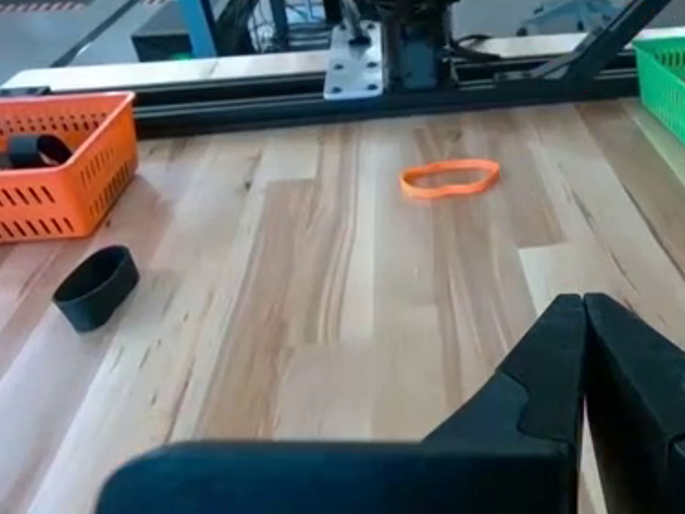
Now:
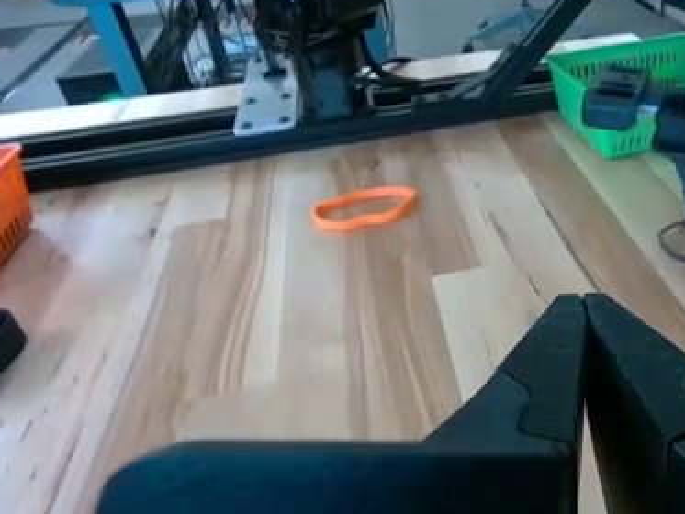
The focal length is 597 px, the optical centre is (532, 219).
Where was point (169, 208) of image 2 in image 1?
[262, 164]
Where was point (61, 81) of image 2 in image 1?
[135, 39]
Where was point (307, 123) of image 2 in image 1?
[393, 92]
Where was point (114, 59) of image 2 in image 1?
[189, 20]
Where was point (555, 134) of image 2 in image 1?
[635, 121]
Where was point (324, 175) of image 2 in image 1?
[408, 143]
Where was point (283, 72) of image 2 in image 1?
[367, 41]
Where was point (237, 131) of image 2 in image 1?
[327, 95]
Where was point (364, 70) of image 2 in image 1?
[448, 44]
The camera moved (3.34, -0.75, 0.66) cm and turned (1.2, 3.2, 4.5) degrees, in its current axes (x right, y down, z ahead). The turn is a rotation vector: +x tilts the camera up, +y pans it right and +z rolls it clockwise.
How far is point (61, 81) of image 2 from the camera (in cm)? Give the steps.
In image 1: (135, 39)
Lens distortion: too large to triangulate
Estimated depth ≈ 175.5 cm
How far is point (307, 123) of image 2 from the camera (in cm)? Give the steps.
In image 1: (393, 92)
Lens distortion: small
Corrected for the turn = (393, 92) rotated by (-1.2, -3.2, -4.5) degrees = (349, 116)
Shift in x = 349 - 307 = 42 px
Pixels from centre = 349 - 532 = -183 px
Depth = (focal length · move right - pixels from centre · move ahead) / shift = (597 · 3.34 - (-183) · 0.66) / 42 = (1993.98 - (-120.78)) / 42 = 2114.76 / 42 = 50.4 cm
